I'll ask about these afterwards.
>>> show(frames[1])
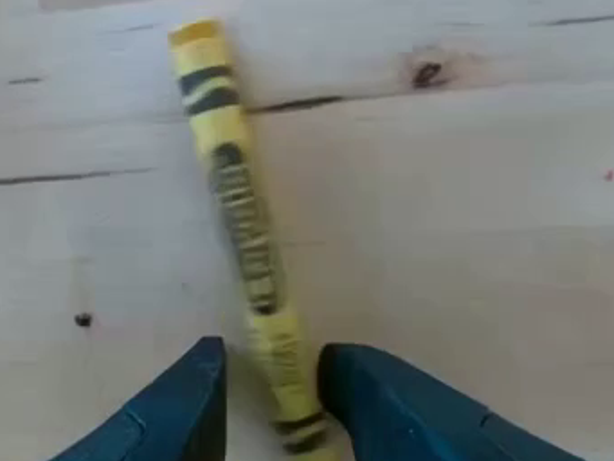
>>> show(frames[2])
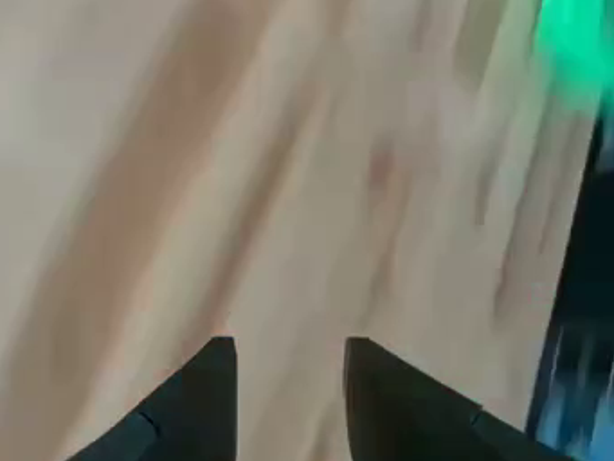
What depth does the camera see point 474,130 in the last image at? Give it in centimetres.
around 44.5 centimetres

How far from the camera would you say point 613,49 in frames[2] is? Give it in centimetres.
around 56.8 centimetres

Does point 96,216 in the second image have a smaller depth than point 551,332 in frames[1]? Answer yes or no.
no

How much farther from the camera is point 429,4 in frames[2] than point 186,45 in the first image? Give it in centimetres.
32.4 centimetres

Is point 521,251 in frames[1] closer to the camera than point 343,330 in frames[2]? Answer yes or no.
yes

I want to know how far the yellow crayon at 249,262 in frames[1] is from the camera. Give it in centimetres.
around 9.1 centimetres

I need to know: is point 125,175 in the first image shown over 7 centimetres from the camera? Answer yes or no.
yes

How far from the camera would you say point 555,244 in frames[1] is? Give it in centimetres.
around 9.2 centimetres

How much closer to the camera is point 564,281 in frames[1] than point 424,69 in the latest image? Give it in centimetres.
31.0 centimetres

